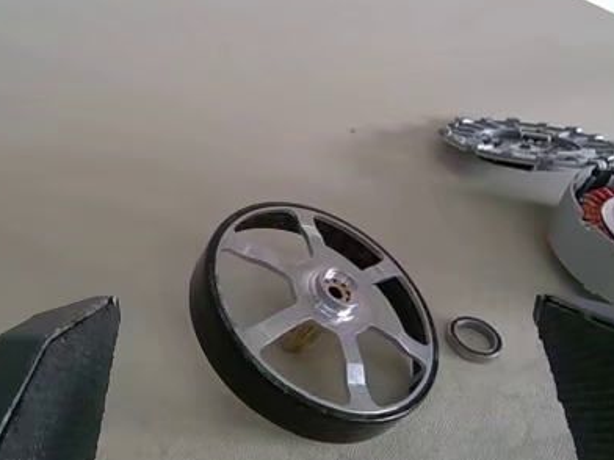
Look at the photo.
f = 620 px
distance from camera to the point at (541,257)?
About 306 millimeters.
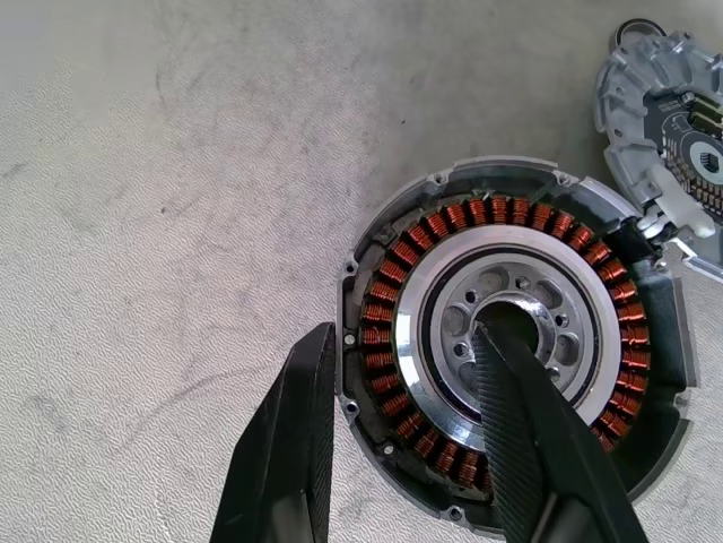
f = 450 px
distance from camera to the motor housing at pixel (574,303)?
About 103 millimeters.
